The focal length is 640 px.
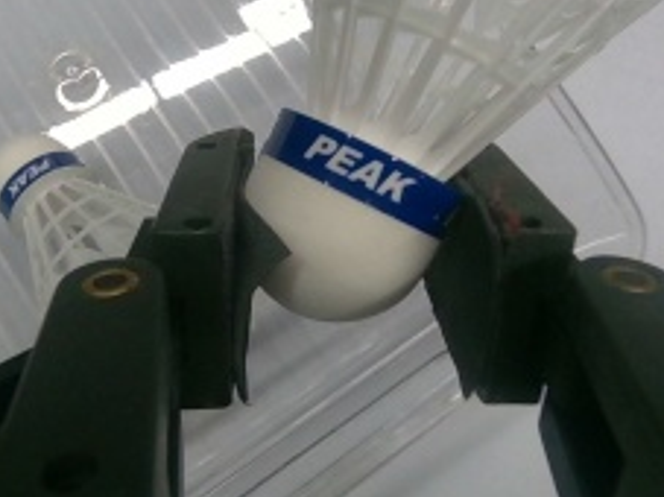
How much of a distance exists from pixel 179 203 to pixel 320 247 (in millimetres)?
21

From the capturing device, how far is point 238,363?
88 millimetres

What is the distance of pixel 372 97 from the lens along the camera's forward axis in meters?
0.087

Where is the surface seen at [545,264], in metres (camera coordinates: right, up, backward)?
(0.028, -0.002, -0.084)

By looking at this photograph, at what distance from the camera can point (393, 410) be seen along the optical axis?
0.195 meters

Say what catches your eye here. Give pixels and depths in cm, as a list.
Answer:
- shuttlecock [349, 214]: 9.0 cm

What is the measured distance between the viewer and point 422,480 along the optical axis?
0.194 metres

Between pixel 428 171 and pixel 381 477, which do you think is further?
pixel 381 477

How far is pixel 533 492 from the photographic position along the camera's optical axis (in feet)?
0.653

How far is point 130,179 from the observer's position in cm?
19.1

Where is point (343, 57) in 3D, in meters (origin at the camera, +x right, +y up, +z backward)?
(0.001, 0.026, -0.086)

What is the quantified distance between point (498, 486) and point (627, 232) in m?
0.093

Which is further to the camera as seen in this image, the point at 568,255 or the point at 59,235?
the point at 59,235

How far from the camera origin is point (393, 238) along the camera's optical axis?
0.092 m

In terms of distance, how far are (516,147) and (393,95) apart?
138 mm

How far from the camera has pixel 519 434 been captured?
201mm
